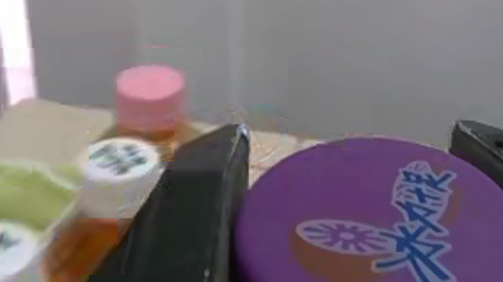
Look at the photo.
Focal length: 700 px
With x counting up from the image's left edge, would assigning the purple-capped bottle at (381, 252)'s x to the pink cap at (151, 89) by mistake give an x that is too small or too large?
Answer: Too large
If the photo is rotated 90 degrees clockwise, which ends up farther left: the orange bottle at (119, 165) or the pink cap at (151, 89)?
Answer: The orange bottle
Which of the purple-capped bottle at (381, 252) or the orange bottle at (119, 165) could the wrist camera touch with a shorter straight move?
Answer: The purple-capped bottle
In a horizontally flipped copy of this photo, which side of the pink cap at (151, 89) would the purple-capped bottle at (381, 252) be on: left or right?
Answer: Left
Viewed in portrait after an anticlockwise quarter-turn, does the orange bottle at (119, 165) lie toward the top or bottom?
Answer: Bottom
